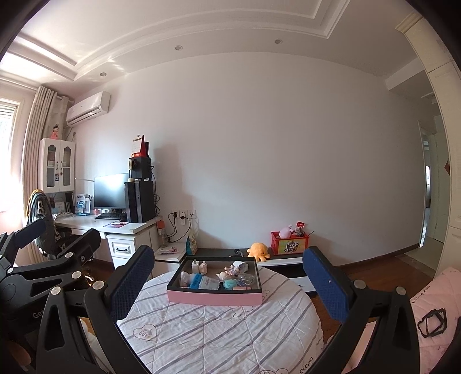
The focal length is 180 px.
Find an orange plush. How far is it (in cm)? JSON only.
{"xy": [258, 250], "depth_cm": 142.5}
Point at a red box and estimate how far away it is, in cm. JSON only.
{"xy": [289, 244], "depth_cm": 148.6}
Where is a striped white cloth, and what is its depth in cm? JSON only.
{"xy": [216, 331], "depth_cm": 34.6}
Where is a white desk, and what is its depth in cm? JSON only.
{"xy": [115, 231], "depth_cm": 121.9}
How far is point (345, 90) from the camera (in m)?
1.543
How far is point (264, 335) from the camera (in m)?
0.317
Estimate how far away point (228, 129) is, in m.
1.673
